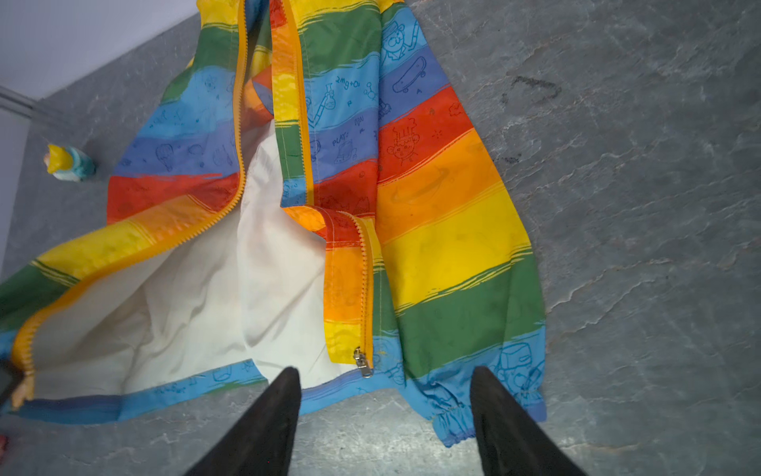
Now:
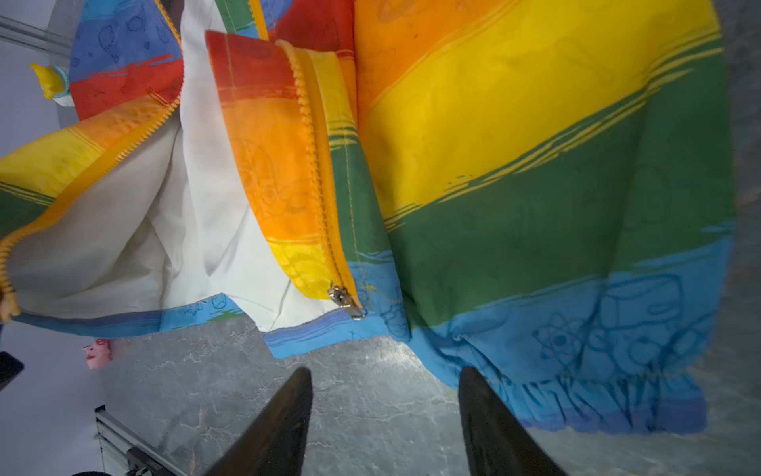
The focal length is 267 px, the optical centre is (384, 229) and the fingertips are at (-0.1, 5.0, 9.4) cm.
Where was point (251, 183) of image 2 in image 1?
[329, 288]
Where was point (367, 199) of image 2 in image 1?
[389, 300]
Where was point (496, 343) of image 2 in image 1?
[455, 383]
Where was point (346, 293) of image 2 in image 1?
[364, 357]
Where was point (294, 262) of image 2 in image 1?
[336, 336]
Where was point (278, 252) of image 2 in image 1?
[329, 329]
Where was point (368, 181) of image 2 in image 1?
[389, 289]
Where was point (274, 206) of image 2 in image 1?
[338, 301]
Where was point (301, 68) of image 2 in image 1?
[363, 232]
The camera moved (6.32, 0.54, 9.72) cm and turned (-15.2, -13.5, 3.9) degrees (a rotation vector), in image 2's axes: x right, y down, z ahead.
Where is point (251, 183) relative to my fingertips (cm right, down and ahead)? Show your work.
Match in image 1: (329, 288)
Lens distortion: small
Corrected for the turn = (329, 288) rotated by (15.2, 13.5, -3.9) degrees = (395, 217)
Parallax in x = 395 - 251 = 144 px
Pixels from centre = 395 - 384 = 11 px
Depth = (focal length * move right - pixels from centre * move ahead) / parallax = (267 * 6.32 - 11 * 9.72) / 144 = (1687.44 - 106.92) / 144 = 1580.52 / 144 = 11.0 cm
Right of the camera = (x - centre x) * depth / focal length = (251 - 384) * 11.0 / 267 = -5.5 cm
Down from the camera = (y - centre y) * depth / focal length = (183 - 229) * 11.0 / 267 = -1.9 cm
From the fingertips = (right, down, depth) - fingertips = (-5.5, -1.9, 11.0) - (-0.1, 5.0, 9.4) = (-5.4, -6.9, 1.6) cm
If I closed now, would that point be between the fingertips? no
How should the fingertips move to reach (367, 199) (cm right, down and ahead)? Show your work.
Match in image 1: (389, 300)
Lens distortion: small
Corrected for the turn = (389, 300) rotated by (15.2, 13.5, -3.9) degrees = (455, 226)
Parallax in x = 455 - 367 = 88 px
Pixels from centre = 455 - 384 = 71 px
Depth = (focal length * move right - pixels from centre * move ahead) / parallax = (267 * 6.32 - 71 * 9.72) / 88 = (1687.44 - 690.12) / 88 = 997.32 / 88 = 11.3 cm
Right of the camera = (x - centre x) * depth / focal length = (367 - 384) * 11.3 / 267 = -0.7 cm
Down from the camera = (y - centre y) * depth / focal length = (199 - 229) * 11.3 / 267 = -1.3 cm
From the fingertips = (right, down, depth) - fingertips = (-0.7, -1.3, 11.3) - (-0.1, 5.0, 9.4) = (-0.6, -6.3, 1.9) cm
If I closed now, would that point be between the fingertips? no
